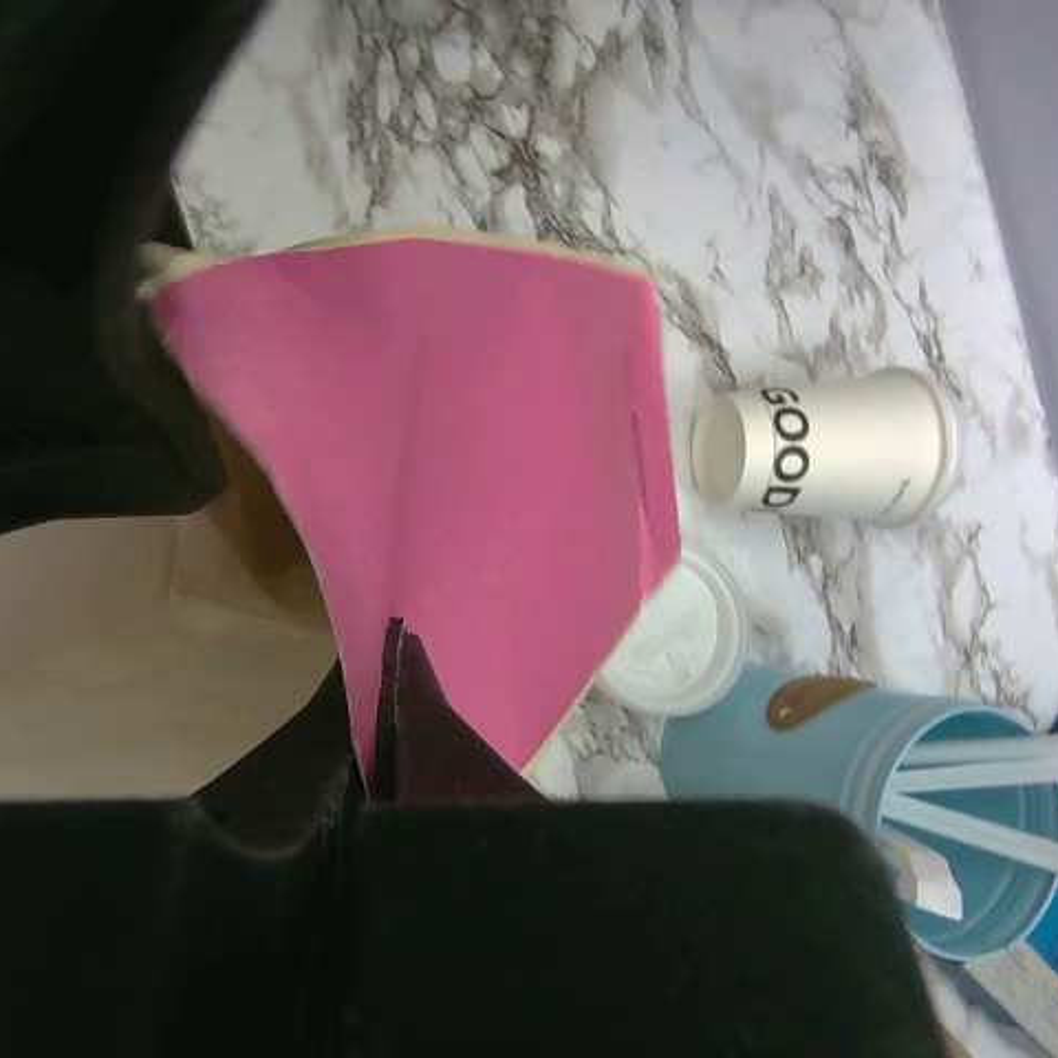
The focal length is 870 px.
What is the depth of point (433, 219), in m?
0.459
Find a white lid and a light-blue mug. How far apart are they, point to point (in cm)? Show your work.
White lid: pixel (677, 660), depth ≈ 46.4 cm
Light-blue mug: pixel (821, 739), depth ≈ 38.5 cm
Difference across the image ≈ 4.8 cm
Depth difference = 46.4 − 38.5 = 7.9 cm
Straight-line distance = √(difference across the image² + depth difference²) = √(4.8² + 7.9²) = 9.2 cm
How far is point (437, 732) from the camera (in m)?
0.096
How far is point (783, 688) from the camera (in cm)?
43.3
